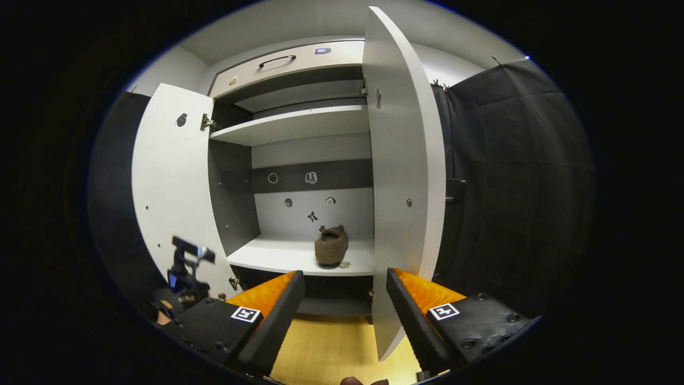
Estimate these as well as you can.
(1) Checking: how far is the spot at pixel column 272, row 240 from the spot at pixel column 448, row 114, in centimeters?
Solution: 138.7cm
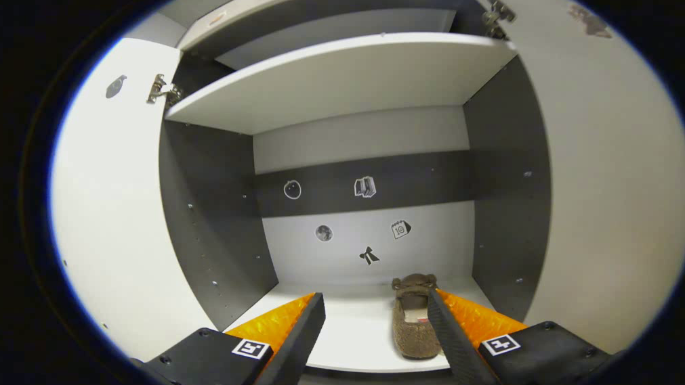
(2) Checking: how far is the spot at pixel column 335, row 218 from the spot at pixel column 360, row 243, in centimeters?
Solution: 8.8cm
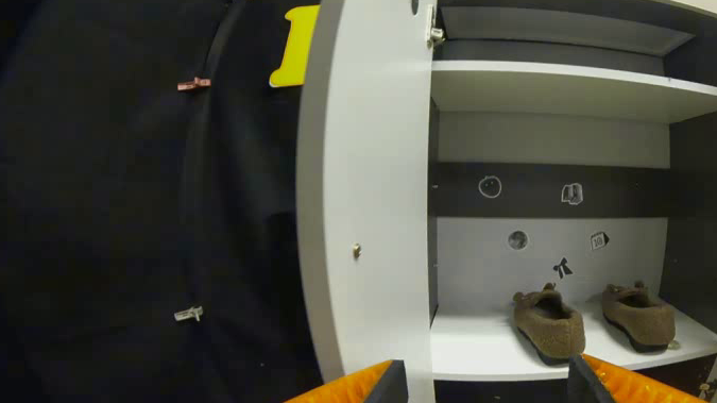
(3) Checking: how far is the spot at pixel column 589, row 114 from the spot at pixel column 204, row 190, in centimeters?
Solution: 102.1cm
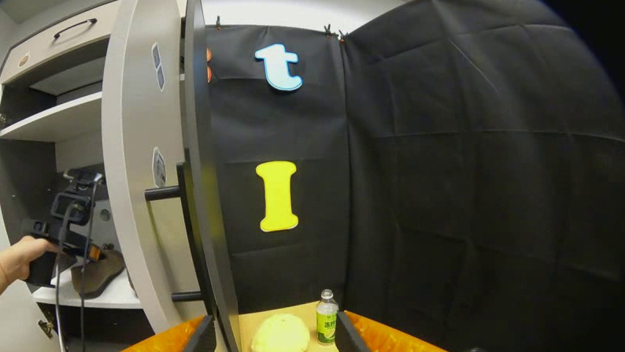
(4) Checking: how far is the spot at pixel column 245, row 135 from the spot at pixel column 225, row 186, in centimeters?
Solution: 25.3cm
